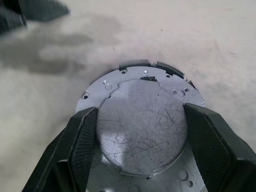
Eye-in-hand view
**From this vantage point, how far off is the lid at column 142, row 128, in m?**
0.093 m

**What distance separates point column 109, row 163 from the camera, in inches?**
3.5 in

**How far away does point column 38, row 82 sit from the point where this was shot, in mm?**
177 mm

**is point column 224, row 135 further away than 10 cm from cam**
no

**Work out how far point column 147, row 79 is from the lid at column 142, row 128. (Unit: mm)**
40 mm

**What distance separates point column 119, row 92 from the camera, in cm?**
10.7 cm

